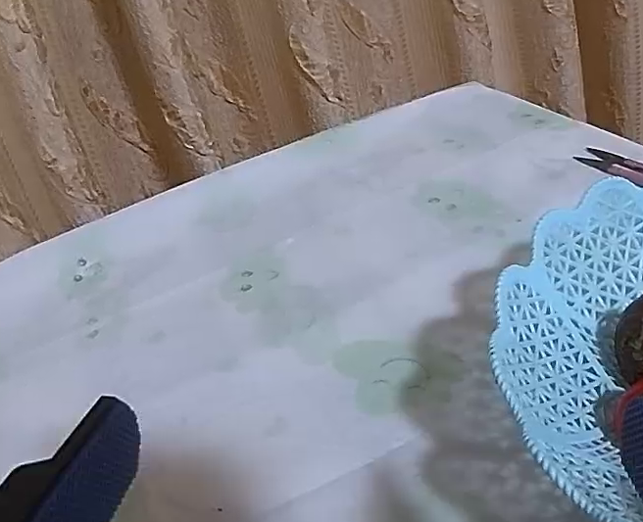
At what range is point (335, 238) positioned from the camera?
0.385 meters

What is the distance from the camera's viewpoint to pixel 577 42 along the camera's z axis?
29.70 inches

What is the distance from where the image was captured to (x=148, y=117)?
678 millimetres

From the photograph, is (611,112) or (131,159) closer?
(131,159)

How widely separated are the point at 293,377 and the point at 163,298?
127 millimetres

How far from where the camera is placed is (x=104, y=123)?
686mm

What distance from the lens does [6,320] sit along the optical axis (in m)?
0.406

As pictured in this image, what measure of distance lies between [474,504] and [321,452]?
0.232 ft

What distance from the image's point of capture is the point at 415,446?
0.783 ft

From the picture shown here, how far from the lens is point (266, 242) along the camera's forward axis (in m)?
0.400

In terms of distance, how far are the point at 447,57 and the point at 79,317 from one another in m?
0.588

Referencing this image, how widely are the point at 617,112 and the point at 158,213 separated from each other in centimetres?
72.2

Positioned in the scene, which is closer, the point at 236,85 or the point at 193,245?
the point at 193,245

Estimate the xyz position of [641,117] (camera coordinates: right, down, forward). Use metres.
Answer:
(0.498, -0.223, 0.830)

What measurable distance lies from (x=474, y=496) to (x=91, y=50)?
0.637 meters

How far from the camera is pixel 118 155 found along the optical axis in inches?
27.91

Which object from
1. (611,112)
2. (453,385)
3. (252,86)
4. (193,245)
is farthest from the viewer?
(611,112)

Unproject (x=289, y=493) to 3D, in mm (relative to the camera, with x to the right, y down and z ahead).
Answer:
(-14, 95, 235)

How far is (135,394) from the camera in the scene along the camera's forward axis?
1.016 feet

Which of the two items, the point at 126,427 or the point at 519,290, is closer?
the point at 126,427

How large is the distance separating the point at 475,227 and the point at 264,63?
426 millimetres

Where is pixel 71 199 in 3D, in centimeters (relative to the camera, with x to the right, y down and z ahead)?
(-26.4, -6.2, 59.4)

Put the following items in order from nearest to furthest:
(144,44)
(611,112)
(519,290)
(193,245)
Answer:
(519,290) → (193,245) → (144,44) → (611,112)
